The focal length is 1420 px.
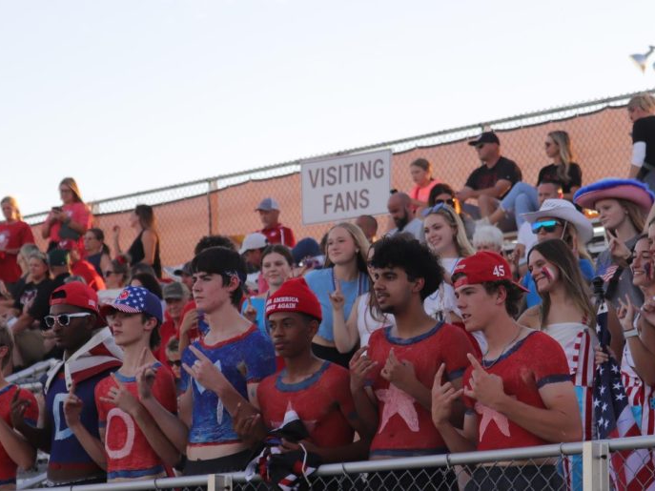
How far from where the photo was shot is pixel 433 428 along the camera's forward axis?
5.87m

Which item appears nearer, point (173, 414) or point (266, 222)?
point (173, 414)

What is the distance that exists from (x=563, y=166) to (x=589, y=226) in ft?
13.3

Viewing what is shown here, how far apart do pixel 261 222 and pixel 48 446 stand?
8.85 m

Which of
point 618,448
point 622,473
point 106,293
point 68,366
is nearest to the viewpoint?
point 618,448

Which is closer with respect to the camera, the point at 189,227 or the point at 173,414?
the point at 173,414

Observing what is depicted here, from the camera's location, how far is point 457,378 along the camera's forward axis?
5.82 meters

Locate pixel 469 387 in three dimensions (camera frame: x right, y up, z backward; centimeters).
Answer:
(55, -55, -555)

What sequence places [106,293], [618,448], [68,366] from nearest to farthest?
[618,448], [68,366], [106,293]

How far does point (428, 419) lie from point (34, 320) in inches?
284

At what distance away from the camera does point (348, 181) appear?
13291mm

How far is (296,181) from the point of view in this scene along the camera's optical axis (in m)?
15.7

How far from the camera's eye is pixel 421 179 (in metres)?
13.5

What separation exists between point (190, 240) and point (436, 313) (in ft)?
31.6

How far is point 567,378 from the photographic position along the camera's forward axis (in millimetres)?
5494

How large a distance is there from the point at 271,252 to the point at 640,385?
340 centimetres

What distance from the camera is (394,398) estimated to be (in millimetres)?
5943

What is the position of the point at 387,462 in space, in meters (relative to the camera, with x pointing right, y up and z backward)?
(0.23, -0.82, -5.37)

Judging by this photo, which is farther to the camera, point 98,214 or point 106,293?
point 98,214

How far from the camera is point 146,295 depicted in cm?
703

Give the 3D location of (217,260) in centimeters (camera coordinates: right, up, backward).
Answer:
(-52, -7, -679)

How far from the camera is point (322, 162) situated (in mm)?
13417

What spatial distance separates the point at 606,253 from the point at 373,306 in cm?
143
